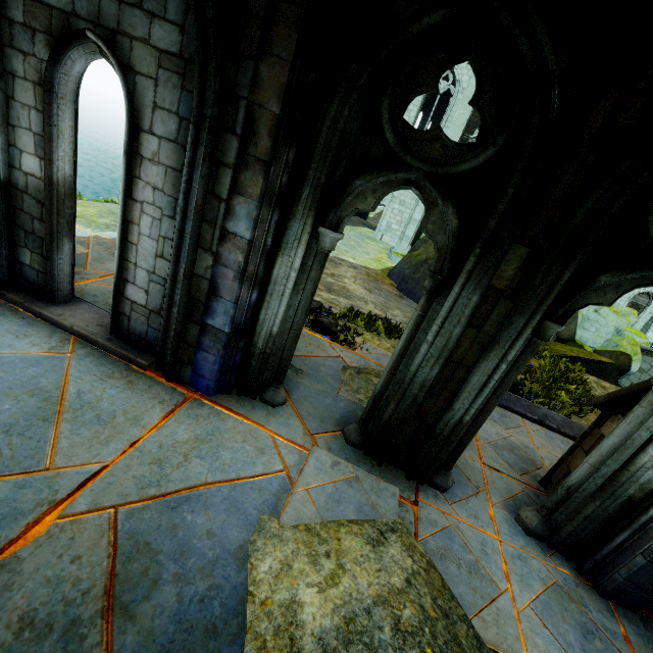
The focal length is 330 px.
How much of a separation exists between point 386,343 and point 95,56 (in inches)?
235

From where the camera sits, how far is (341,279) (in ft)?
38.3

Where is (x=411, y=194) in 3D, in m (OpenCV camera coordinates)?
(6.09, -9.44, 23.33)

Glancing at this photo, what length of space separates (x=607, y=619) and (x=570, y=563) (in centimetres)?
48

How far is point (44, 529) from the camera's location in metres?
2.20

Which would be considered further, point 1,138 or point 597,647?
point 1,138

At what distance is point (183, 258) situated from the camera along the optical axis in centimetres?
323

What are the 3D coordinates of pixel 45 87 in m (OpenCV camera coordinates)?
(-2.66, -2.26, 3.09)

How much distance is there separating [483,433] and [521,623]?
2.63 m

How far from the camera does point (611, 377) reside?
10766mm

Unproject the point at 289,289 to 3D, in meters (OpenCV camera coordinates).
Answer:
(-0.39, -0.39, 3.38)

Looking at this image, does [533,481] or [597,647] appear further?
[533,481]

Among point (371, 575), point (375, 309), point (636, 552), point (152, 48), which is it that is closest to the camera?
point (371, 575)

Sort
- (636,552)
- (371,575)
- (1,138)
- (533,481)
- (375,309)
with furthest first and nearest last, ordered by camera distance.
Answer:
(375,309) → (533,481) → (1,138) → (636,552) → (371,575)

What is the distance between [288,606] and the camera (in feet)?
7.21

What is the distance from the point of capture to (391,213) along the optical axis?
24.1 meters

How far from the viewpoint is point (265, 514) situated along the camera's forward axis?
280cm

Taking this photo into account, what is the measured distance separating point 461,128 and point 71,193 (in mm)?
21110

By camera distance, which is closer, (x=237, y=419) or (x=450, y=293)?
(x=450, y=293)

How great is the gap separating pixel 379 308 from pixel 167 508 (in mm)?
8404

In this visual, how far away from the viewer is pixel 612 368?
10781 millimetres

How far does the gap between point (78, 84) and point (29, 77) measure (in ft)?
1.30

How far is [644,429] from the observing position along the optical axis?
304cm
